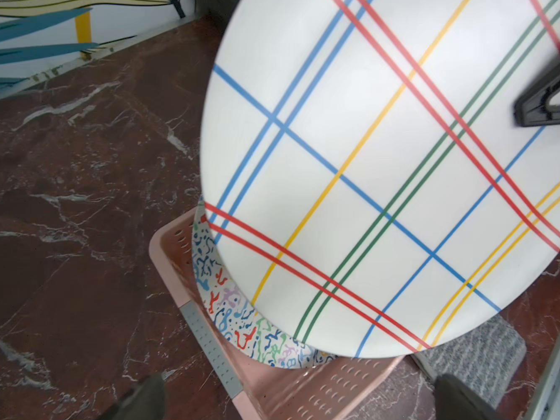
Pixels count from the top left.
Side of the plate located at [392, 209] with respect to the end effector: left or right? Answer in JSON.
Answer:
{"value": "right"}
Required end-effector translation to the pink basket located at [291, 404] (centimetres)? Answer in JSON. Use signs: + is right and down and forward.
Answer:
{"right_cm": -0.6, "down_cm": 19.9, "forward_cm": 12.1}
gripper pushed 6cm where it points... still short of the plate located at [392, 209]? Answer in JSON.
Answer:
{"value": true}
